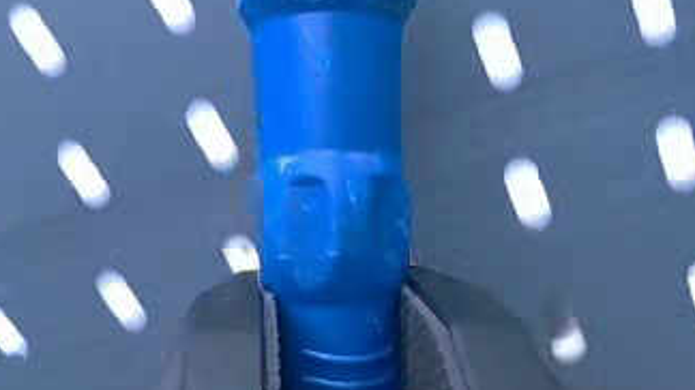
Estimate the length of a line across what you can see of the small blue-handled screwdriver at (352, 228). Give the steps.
True size ~ 1.6 cm
Endpoints: (260, 228), (408, 228)
Apparent size = 408 - 260 = 148 px
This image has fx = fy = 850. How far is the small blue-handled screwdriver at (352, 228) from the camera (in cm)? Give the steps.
Depth = focal length * true size / apparent size = 850 * 1.6 / 148 = 9.2 cm
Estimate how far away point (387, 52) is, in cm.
8.9
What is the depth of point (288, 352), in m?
0.090
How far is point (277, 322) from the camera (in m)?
0.090
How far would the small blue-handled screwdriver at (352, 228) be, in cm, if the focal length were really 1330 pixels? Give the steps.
Depth = focal length * true size / apparent size = 1330 * 1.6 / 148 = 14.4 cm
